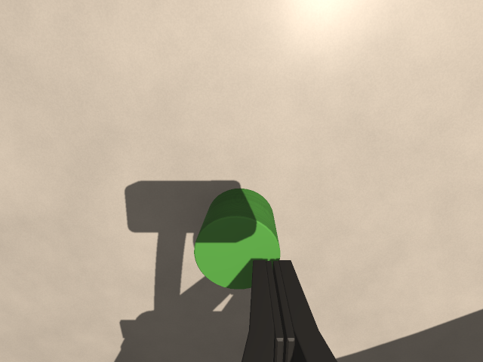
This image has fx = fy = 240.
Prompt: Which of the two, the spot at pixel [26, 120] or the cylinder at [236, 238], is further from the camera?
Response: I think the spot at pixel [26, 120].

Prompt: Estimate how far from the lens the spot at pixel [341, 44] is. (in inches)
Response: The camera is 4 inches from the spot at pixel [341, 44].

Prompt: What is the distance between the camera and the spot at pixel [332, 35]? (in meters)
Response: Maybe 0.10 meters.

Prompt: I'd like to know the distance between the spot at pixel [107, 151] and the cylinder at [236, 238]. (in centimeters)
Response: 8 centimeters or so.

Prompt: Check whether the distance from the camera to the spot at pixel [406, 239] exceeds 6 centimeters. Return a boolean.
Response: True

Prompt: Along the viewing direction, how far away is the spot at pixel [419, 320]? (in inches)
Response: It's 6 inches away.

